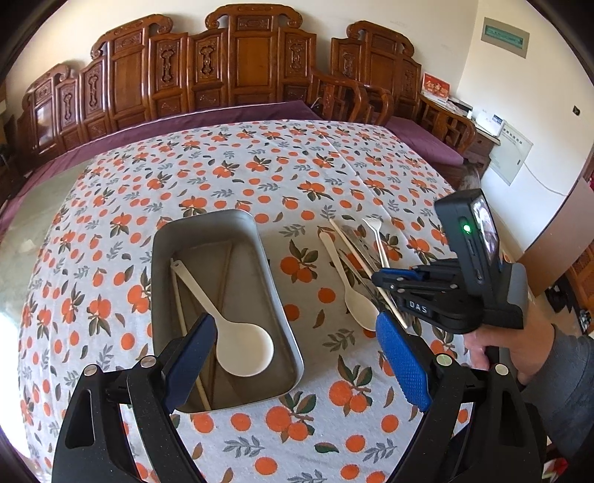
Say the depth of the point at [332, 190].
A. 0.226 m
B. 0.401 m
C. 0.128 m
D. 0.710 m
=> B.
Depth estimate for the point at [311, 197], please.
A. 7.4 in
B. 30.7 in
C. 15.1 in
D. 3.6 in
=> C.
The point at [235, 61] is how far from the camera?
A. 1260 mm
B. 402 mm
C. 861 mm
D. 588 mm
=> C.
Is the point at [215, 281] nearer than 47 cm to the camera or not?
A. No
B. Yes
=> B.
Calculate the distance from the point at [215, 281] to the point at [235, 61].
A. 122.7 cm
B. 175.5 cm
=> A.
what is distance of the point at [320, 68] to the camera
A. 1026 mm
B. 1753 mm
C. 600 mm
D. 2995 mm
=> A.
